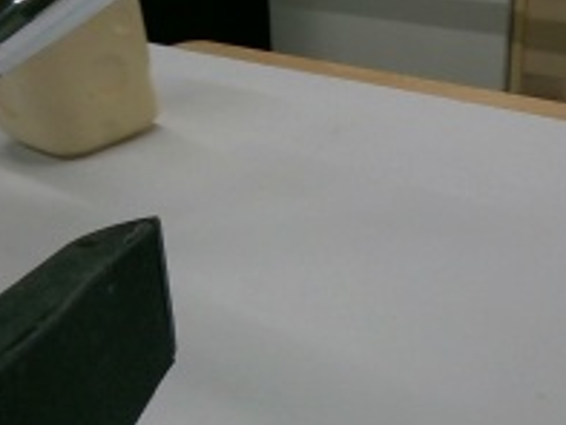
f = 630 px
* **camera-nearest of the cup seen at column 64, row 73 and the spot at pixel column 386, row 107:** The cup seen at column 64, row 73.
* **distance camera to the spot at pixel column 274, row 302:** 10 inches.
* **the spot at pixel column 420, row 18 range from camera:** 61 inches.
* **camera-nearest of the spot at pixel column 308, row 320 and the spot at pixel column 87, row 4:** The spot at pixel column 87, row 4.
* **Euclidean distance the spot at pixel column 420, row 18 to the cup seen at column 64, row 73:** 52 inches.
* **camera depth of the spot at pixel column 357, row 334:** 9 inches.
